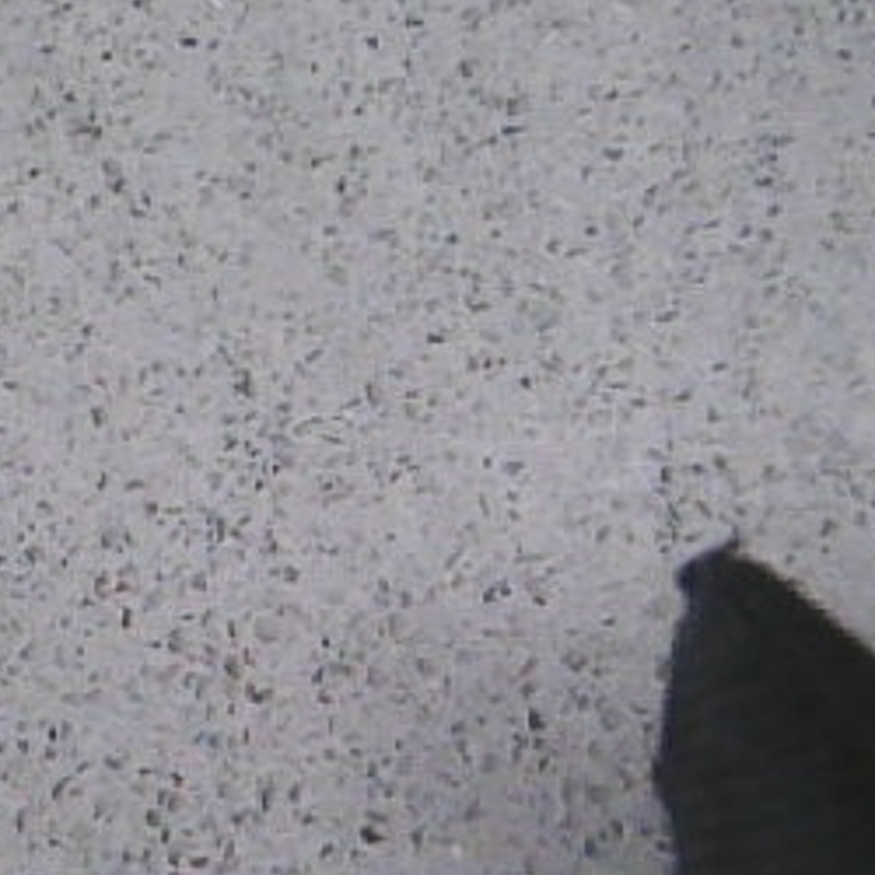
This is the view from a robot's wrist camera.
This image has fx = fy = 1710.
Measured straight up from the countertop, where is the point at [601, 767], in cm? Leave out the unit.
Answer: 0.0
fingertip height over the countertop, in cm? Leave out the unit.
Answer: 12.6
